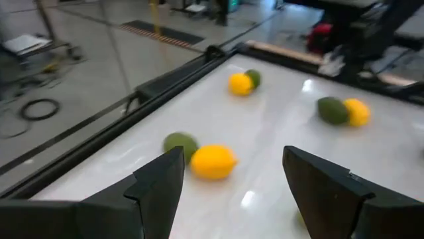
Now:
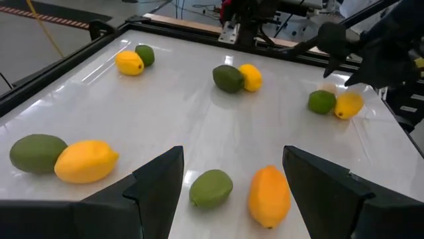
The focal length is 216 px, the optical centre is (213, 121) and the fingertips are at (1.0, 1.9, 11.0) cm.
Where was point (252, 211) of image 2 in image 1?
out of view
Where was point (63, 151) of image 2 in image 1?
[199, 149]
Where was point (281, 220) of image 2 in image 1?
out of view
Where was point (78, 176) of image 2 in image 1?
[207, 172]
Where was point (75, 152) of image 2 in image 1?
[208, 152]
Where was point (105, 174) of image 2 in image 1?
[226, 175]
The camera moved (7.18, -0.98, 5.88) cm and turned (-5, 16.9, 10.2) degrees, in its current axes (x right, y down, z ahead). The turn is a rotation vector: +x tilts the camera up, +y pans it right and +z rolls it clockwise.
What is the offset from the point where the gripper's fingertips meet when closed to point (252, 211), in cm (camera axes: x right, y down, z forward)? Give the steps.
Same point in image 1: out of view, so can't triangulate
Depth ≈ 25.4 cm
Right of the camera = (x - centre x) * depth / focal length = (252 - 213) * 25.4 / 216 = 4.6 cm
Down from the camera = (y - centre y) * depth / focal length = (211 - 121) * 25.4 / 216 = 10.6 cm
Offset = (right, down, depth) - fingertips = (4.6, 10.6, 25.4) - (1.0, 1.9, 11.0) = (3.6, 8.7, 14.4) cm
If I closed now, would that point be between the fingertips? no
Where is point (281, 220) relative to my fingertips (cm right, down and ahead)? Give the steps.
Same point in image 1: out of view, so can't triangulate
Depth ≈ 24.5 cm
Right of the camera = (x - centre x) * depth / focal length = (281 - 213) * 24.5 / 216 = 7.7 cm
Down from the camera = (y - centre y) * depth / focal length = (220 - 121) * 24.5 / 216 = 11.2 cm
Offset = (right, down, depth) - fingertips = (7.7, 11.2, 24.5) - (1.0, 1.9, 11.0) = (6.7, 9.3, 13.5) cm
If I closed now, would that point be between the fingertips? no
